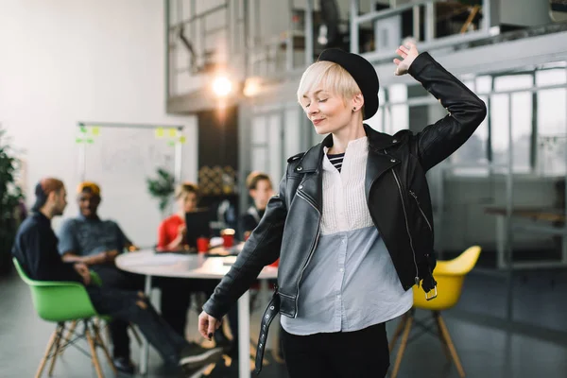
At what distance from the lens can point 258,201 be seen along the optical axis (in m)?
5.43

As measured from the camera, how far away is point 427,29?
6223mm

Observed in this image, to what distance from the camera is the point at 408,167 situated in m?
1.65

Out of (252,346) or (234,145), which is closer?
(252,346)

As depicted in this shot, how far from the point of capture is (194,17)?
38.9ft

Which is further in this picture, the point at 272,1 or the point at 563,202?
the point at 272,1

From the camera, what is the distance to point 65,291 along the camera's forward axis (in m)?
3.87

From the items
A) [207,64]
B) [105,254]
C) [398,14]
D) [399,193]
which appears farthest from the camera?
[207,64]

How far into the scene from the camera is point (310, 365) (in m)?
1.71

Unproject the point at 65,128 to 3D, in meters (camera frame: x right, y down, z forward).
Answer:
(-3.89, -1.07, 11.38)

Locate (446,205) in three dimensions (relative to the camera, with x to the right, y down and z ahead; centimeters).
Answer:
(167, 17, 654)

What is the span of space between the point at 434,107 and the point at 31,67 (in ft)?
25.0

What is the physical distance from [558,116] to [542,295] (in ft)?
5.88

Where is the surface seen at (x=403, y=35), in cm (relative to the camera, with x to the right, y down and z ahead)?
(137, -176, 732)

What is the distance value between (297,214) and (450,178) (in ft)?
16.3

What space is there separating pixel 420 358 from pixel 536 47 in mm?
2587

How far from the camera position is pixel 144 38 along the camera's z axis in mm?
12203

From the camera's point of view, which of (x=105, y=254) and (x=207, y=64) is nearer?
(x=105, y=254)

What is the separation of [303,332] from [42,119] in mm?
10487

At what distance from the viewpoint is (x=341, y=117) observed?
1659 mm

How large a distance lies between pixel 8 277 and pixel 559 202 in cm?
717

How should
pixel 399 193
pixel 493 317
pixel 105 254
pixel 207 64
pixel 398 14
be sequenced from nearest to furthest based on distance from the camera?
1. pixel 399 193
2. pixel 105 254
3. pixel 493 317
4. pixel 398 14
5. pixel 207 64

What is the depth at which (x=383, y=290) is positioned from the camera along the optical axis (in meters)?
1.69
